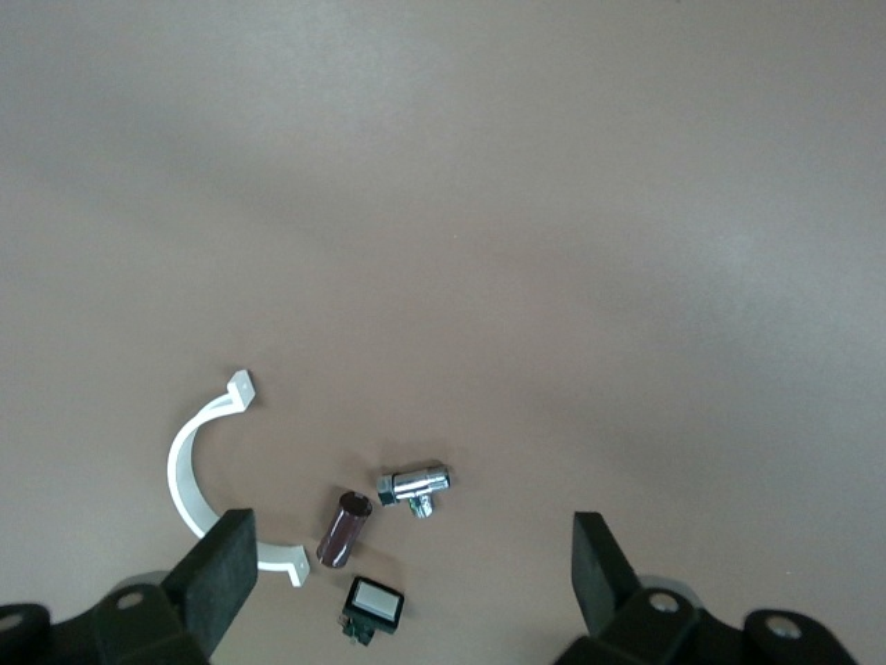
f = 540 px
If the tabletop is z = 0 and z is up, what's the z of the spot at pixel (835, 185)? 0 millimeters
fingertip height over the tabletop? 257 millimeters
